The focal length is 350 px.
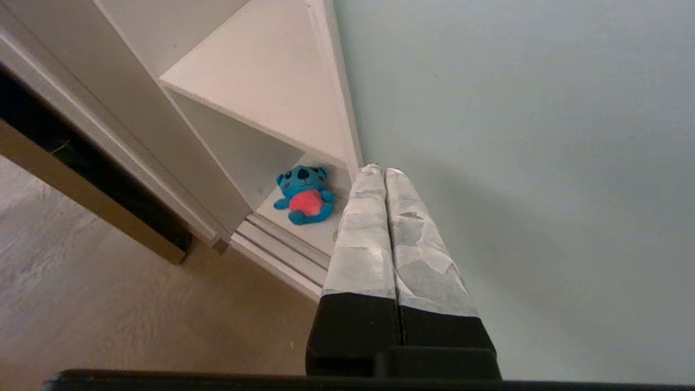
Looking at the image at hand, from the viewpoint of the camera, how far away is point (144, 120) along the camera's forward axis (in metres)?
0.644

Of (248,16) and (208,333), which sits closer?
(248,16)

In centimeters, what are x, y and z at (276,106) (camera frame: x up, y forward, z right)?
(13.1, 49.6, -10.5)

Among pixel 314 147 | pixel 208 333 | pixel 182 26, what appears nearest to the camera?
pixel 314 147

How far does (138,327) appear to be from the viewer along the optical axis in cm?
94.0

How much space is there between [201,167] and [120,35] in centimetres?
31.8

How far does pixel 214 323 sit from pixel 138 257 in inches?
13.95

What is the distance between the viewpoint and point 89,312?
0.983 metres

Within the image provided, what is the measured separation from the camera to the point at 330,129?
454mm

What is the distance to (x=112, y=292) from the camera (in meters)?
1.006

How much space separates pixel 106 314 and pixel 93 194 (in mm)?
443

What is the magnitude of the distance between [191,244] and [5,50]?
26.96 inches

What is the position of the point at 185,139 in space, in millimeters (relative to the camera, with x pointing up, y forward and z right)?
(124, 732, -348)

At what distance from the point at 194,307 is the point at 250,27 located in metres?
0.736

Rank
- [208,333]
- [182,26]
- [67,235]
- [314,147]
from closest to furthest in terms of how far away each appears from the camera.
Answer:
[314,147] < [182,26] < [208,333] < [67,235]

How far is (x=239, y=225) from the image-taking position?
3.227 feet

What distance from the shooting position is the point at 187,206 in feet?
2.718

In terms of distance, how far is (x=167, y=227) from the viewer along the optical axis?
1.029 m

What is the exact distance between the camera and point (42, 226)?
117.0 centimetres

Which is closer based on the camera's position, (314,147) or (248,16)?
(314,147)

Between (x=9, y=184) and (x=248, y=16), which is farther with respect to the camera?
(x=9, y=184)

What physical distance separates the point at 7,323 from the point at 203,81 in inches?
40.97

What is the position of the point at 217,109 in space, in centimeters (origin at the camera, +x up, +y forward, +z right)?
(13.5, 52.8, -20.2)
